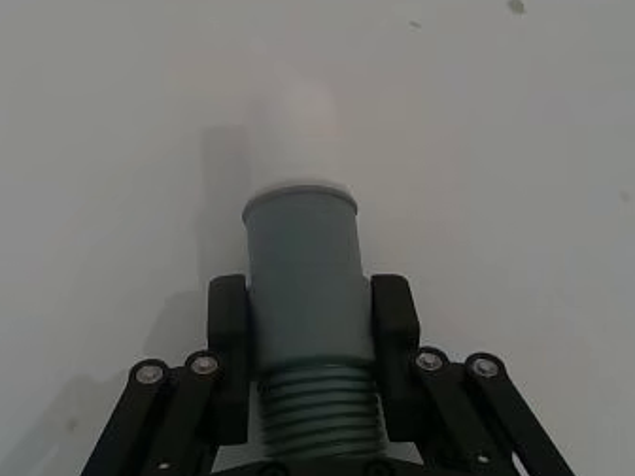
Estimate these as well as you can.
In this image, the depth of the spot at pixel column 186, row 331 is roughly seven inches.
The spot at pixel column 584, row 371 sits seven inches from the camera.
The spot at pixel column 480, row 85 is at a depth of eight inches.
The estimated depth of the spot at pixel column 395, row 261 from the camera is seven inches.
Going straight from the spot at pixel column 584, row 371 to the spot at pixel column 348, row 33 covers four inches.
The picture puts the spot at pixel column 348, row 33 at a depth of eight inches.
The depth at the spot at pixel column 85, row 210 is eight inches.
